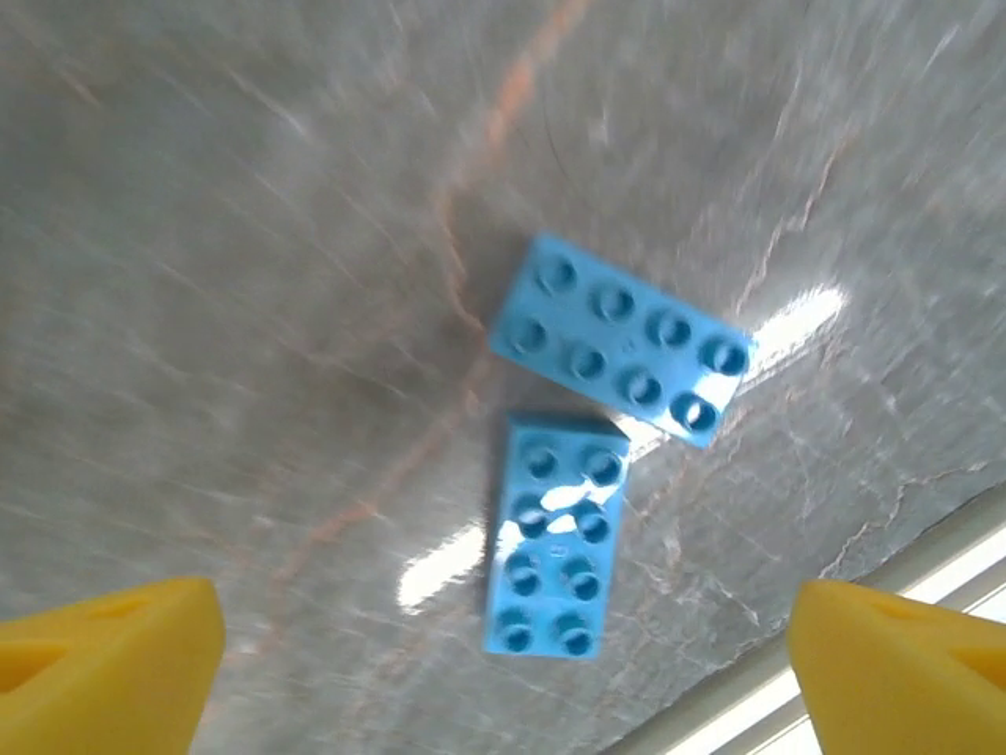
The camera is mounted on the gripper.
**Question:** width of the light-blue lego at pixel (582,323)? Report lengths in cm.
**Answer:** 3.1 cm

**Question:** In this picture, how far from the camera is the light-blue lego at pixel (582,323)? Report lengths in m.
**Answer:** 0.154 m

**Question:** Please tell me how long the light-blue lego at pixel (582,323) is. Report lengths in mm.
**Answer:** 63 mm

